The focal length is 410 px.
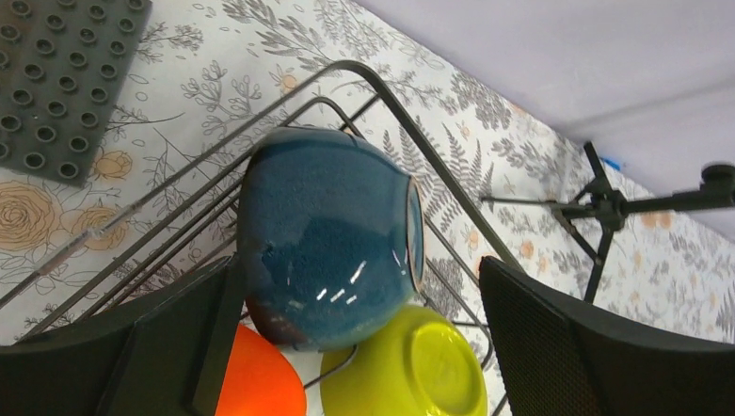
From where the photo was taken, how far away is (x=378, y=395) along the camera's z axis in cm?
21.7

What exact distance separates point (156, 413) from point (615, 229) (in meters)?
0.410

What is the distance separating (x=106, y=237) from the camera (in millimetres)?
243

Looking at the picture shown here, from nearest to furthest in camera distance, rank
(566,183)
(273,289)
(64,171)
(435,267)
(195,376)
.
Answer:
(195,376)
(273,289)
(64,171)
(435,267)
(566,183)

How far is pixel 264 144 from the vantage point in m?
0.191

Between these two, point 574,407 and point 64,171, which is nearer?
point 574,407

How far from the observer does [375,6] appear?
0.342 metres

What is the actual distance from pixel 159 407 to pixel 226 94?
23.9cm

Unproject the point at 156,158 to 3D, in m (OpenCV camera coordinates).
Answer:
(-0.136, -0.032, 0.260)

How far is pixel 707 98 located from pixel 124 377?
1.493ft

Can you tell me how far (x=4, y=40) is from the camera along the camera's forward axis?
22.1 centimetres

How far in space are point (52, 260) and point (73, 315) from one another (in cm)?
3.4

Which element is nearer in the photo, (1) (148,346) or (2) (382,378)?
(1) (148,346)

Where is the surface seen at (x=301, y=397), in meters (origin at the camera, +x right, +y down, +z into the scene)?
(-0.031, 0.090, 0.190)

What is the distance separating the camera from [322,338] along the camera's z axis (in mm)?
178

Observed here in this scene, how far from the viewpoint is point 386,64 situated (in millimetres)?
351

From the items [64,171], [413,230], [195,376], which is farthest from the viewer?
[64,171]

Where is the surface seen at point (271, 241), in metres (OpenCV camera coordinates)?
(-0.040, 0.014, 0.166)

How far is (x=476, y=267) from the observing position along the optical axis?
0.380 meters

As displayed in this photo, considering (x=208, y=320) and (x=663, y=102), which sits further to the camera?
(x=663, y=102)

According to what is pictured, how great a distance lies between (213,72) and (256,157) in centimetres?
13.0

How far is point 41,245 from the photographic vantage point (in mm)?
228

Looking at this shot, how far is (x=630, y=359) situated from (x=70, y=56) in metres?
0.295
